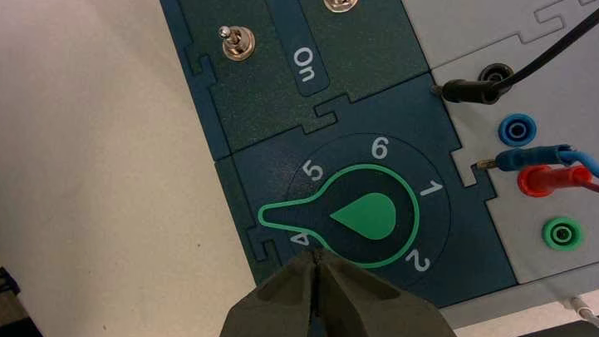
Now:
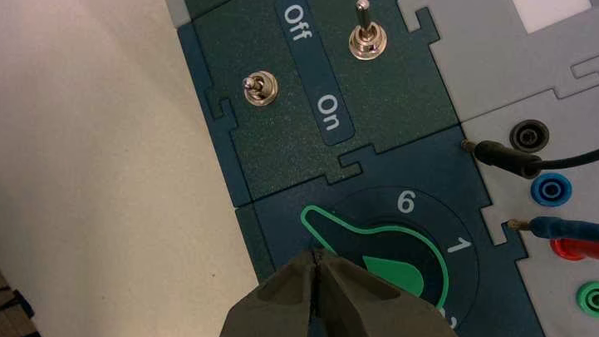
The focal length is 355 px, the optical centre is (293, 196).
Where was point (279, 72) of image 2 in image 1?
[256, 27]
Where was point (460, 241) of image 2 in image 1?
[432, 184]
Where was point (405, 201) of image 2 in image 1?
[379, 148]
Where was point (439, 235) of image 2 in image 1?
[411, 179]
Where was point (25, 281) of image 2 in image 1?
[11, 260]
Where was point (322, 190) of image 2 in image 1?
[299, 139]
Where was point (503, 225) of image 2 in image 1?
[473, 166]
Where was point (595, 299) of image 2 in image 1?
[559, 233]
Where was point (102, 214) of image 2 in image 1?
[87, 185]
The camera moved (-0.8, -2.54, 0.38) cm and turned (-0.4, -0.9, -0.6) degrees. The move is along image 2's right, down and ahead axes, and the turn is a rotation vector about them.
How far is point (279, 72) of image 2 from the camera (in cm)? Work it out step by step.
Same point in image 1: (256, 27)
Lens distortion: small
Corrected for the turn = (256, 27) rotated by (0.4, 0.9, 0.6) degrees = (263, 24)
Shift in y = 24 − 72 = -48 px
Pixels from centre = 24 − 196 = -172 px
Depth = (focal length × move down − pixels from centre × move ahead) ÷ shift = (355 × (-2.54) − (-172) × 0.38) ÷ (-48) = (-901.7 − (-65.36)) ÷ (-48) = -836.34 ÷ (-48) = 17.4 cm
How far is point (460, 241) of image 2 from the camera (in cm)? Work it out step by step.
Same point in image 1: (432, 184)
Lens distortion: small
Corrected for the turn = (432, 184) rotated by (0.4, 0.9, 0.6) degrees = (439, 183)
Shift in y = 183 − 241 = -58 px
Pixels from centre = 183 − 196 = -13 px
Depth = (focal length × move down − pixels from centre × move ahead) ÷ shift = (355 × (-2.54) − (-13) × 0.38) ÷ (-58) = (-901.7 − (-4.94)) ÷ (-58) = -896.76 ÷ (-58) = 15.5 cm
